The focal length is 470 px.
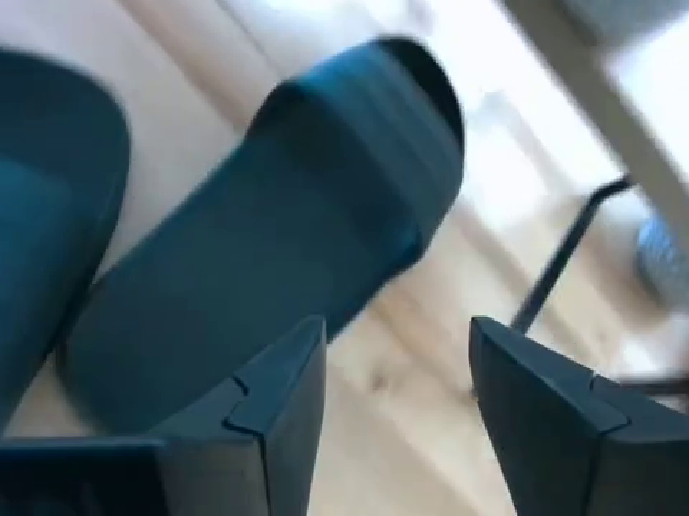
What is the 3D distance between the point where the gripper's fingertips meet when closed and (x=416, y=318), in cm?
13.9

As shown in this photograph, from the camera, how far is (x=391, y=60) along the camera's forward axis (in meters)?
0.21

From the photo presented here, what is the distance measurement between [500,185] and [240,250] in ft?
0.62

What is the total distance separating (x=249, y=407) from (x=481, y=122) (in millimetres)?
295

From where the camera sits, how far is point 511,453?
85mm

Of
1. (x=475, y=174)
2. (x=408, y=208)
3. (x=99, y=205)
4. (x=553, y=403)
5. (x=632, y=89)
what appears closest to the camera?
(x=553, y=403)

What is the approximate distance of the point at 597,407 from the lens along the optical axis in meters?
0.06

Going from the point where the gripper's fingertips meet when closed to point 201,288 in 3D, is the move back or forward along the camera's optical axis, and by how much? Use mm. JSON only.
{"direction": "forward", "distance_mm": 72}

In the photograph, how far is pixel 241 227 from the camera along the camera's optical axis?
191 millimetres

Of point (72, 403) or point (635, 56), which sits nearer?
point (635, 56)

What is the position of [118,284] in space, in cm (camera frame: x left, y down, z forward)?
(8.3, 1.0, 17.5)

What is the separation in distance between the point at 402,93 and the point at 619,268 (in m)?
0.23

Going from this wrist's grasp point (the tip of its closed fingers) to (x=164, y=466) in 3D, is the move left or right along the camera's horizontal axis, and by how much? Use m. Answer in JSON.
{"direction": "left", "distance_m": 0.029}

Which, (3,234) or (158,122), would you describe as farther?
(158,122)

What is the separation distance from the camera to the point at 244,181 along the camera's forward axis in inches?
7.70

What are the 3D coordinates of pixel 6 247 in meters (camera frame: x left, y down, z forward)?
(0.094, -0.003, 0.132)

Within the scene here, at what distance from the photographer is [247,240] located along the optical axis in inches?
7.48

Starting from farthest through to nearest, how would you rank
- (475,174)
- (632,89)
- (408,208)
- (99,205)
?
(475,174), (408,208), (99,205), (632,89)

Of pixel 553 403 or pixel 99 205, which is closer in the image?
pixel 553 403

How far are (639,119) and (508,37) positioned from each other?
28.1cm

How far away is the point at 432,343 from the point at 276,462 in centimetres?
19.3

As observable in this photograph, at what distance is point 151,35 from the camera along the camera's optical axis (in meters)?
0.22

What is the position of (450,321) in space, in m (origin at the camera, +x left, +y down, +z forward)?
(-0.058, 0.035, 0.254)

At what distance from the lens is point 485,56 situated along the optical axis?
337 millimetres

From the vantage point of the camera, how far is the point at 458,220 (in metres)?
0.28

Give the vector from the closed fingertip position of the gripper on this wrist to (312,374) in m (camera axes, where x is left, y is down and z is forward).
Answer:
(0.021, 0.001, -0.029)
